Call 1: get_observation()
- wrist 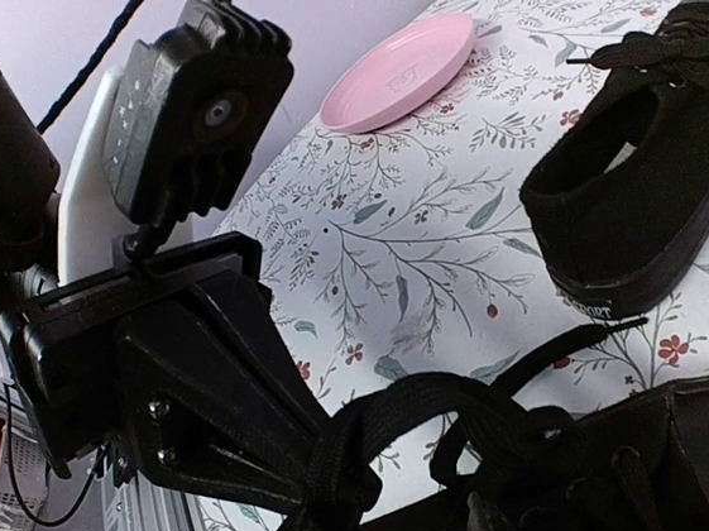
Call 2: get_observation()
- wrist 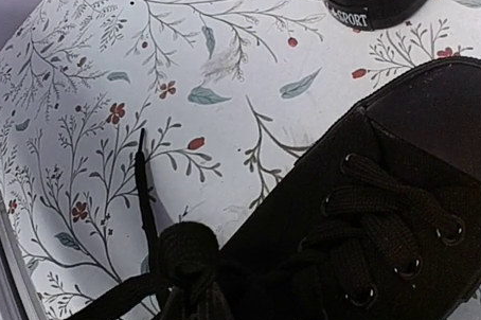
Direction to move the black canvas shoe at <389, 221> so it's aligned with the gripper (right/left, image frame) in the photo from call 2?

Left

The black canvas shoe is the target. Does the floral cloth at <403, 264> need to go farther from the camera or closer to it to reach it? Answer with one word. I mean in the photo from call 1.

Closer

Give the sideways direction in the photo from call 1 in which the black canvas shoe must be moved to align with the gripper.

Left

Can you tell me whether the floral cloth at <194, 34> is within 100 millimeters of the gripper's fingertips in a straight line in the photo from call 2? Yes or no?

No

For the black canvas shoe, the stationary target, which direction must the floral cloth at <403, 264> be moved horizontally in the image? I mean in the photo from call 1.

Right

